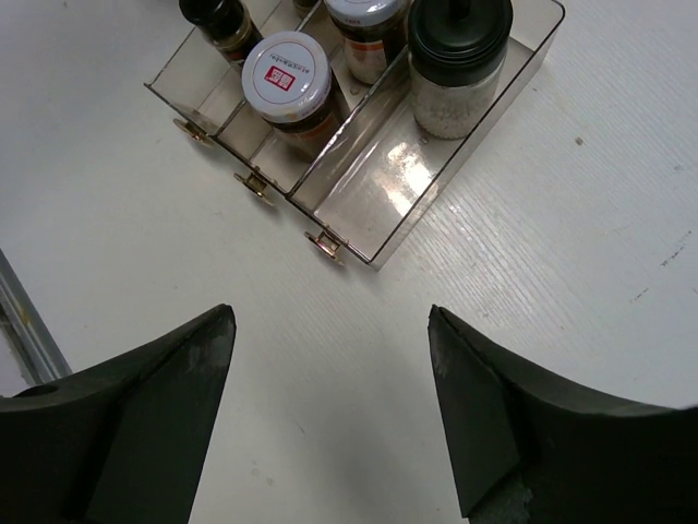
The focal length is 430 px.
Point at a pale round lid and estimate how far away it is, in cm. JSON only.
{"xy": [287, 71], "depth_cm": 28.4}
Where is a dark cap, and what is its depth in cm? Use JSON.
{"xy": [459, 48], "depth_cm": 24.8}
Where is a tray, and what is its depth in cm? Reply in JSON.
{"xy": [382, 169], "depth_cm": 36.7}
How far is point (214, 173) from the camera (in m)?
0.398
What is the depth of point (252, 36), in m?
0.329
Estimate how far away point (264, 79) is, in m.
0.287
